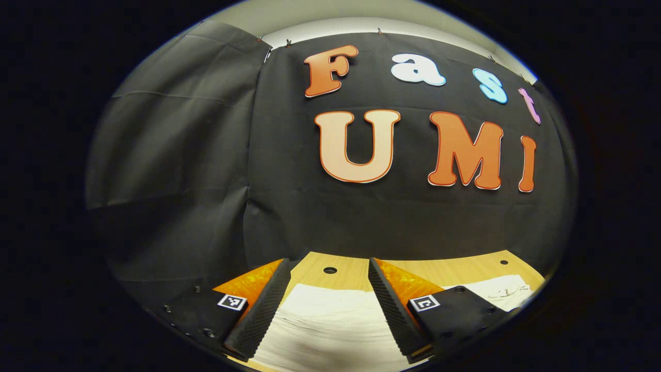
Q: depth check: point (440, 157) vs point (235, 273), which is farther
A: point (235, 273)
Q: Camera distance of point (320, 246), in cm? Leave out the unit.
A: 70.8
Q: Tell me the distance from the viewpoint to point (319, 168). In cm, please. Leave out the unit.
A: 64.0
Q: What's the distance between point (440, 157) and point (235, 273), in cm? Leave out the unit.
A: 98.5
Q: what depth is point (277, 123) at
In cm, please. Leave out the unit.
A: 62.1
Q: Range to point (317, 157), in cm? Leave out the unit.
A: 63.5
